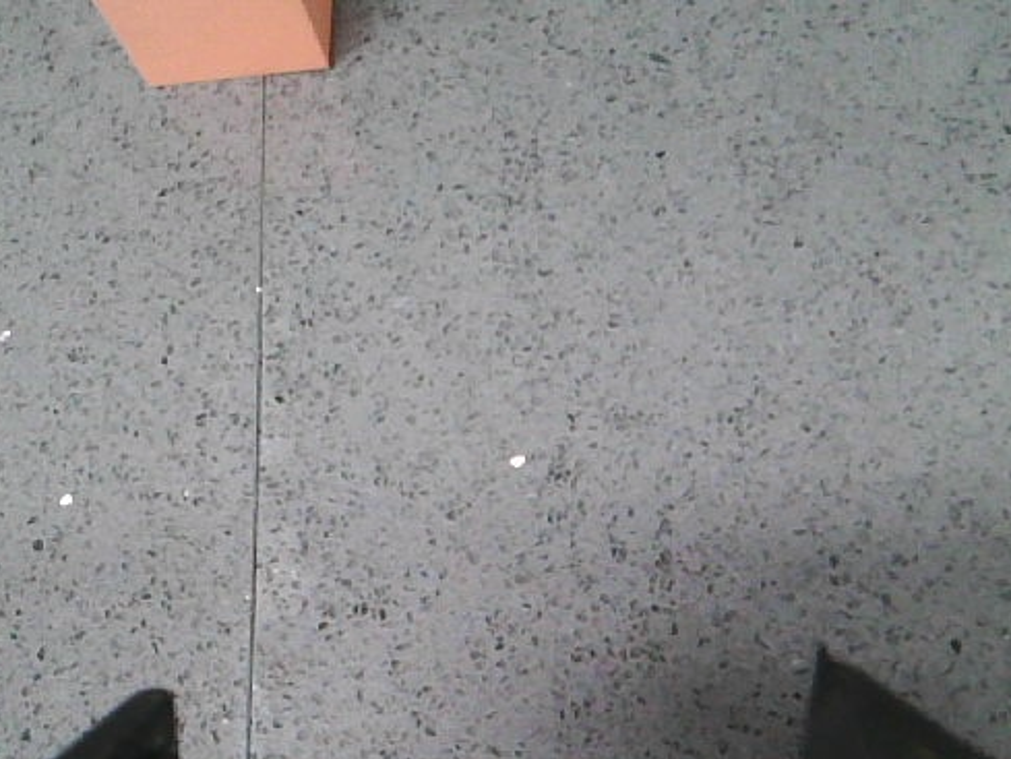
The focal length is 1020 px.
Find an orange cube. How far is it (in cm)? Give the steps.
Position in the image: (176, 40)
Edge pixels: (120, 43), (329, 43)
Apparent size = 329 − 120 = 209 px
Physical size ≈ 6.3 cm
Depth = focal length × physical size ÷ apparent size = 1020 × 6.3 ÷ 209 = 30.7 cm
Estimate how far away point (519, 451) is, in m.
0.28
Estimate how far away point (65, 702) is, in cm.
27.1
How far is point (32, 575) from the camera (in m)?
0.28
